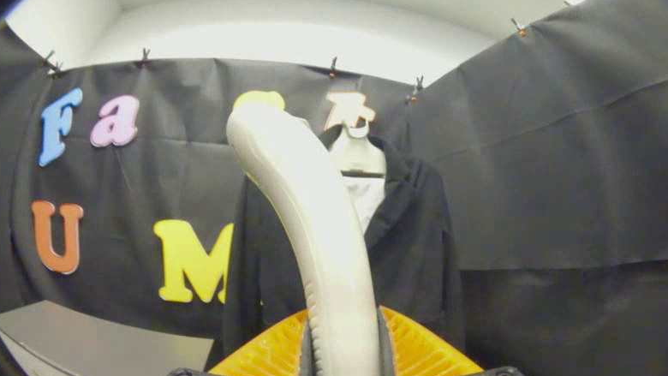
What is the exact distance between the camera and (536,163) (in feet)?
1.152

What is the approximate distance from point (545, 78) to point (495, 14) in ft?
4.127

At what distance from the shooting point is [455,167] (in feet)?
1.678

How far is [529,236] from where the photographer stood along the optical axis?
1.145ft

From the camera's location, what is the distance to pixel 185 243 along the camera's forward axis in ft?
2.235

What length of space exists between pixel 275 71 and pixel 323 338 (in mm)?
947

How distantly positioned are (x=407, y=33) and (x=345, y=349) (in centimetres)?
146.5

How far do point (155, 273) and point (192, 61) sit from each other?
80.0 cm

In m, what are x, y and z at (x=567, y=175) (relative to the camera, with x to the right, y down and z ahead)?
(0.345, -0.028, 0.300)

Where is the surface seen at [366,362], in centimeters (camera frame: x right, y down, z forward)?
(1.1, 7.6, 8.4)

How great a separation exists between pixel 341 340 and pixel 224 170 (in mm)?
747

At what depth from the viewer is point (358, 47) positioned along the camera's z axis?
1.005 metres

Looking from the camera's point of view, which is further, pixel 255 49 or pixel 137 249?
pixel 255 49

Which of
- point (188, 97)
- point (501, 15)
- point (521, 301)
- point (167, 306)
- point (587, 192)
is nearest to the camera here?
point (587, 192)

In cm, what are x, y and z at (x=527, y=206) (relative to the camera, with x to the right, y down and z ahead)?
(30.7, 3.1, 35.9)

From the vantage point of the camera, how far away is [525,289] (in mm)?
351

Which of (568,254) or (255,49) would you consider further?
(255,49)

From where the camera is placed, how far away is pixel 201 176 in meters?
0.732

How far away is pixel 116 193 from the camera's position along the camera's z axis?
25.14 inches

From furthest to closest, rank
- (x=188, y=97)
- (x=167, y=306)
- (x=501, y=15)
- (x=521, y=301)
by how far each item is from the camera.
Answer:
1. (x=501, y=15)
2. (x=188, y=97)
3. (x=167, y=306)
4. (x=521, y=301)

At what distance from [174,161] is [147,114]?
0.737ft

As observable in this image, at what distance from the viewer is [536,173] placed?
350 mm

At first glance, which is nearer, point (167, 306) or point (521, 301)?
point (521, 301)
